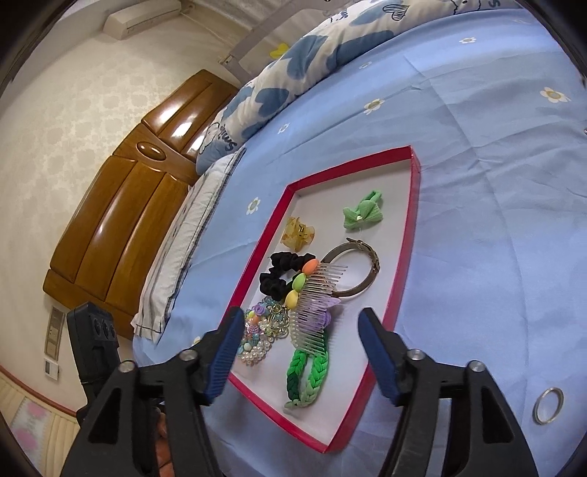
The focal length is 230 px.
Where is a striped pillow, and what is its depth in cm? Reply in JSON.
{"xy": [191, 235], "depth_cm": 65.1}
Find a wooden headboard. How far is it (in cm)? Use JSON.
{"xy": [121, 205], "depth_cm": 80.8}
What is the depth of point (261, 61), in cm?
117.7
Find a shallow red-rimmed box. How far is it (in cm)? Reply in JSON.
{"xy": [403, 257], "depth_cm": 15.8}
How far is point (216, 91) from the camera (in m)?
1.24
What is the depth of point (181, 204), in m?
1.00
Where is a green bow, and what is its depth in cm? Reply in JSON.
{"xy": [363, 215], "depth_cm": 21.9}
